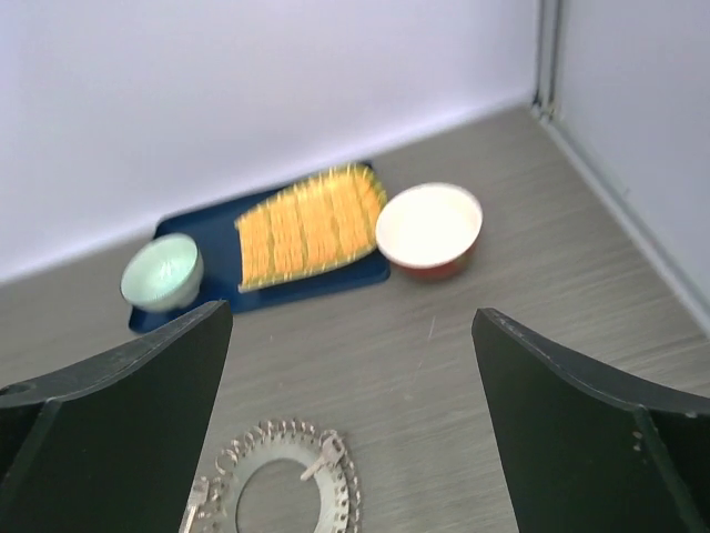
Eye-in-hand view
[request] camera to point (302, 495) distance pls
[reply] ~0.404 meters
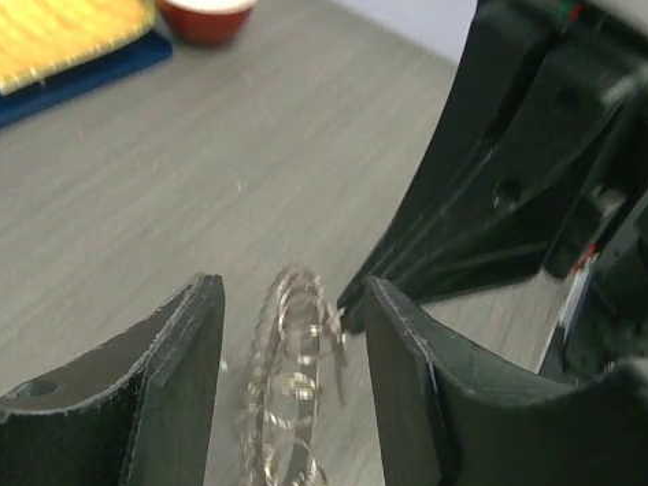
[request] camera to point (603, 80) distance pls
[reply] ~0.137 meters
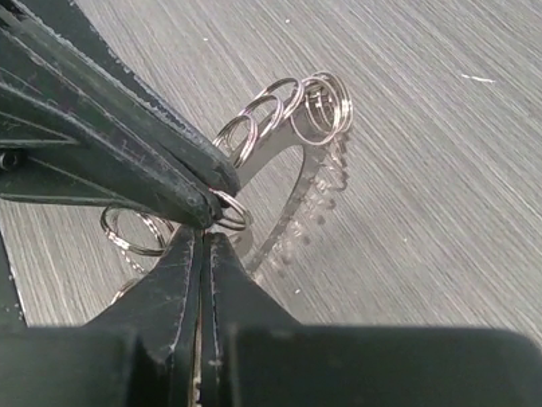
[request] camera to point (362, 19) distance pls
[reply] ~0.445 meters
